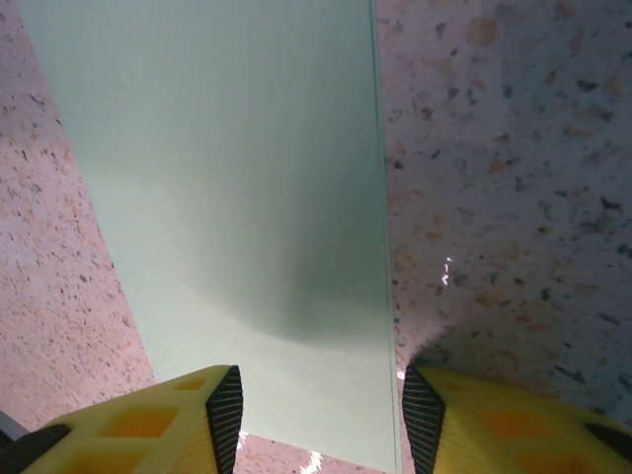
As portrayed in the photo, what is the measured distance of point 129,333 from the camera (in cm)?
14.9

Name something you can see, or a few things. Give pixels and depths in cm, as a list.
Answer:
- paper (237, 178): 9.1 cm

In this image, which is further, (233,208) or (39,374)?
(39,374)

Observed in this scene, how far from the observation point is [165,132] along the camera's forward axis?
0.096m

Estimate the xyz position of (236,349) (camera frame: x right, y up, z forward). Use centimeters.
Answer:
(-2.5, -3.4, 12.0)

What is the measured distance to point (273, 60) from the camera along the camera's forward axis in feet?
0.243

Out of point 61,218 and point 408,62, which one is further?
point 61,218

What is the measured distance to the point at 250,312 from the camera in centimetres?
10.9

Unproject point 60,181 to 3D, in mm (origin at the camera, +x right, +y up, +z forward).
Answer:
(-86, 20, 128)

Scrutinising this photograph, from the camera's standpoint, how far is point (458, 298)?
0.077 m

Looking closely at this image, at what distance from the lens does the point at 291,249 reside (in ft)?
0.302

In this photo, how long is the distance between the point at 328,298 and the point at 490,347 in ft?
0.120

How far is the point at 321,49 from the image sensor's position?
0.069 meters

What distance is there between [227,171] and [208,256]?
0.091 ft

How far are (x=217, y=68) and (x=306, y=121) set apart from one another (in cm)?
2.3

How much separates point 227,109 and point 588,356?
3.39 inches

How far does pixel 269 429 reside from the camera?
131mm

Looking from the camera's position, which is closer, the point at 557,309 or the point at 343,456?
the point at 557,309
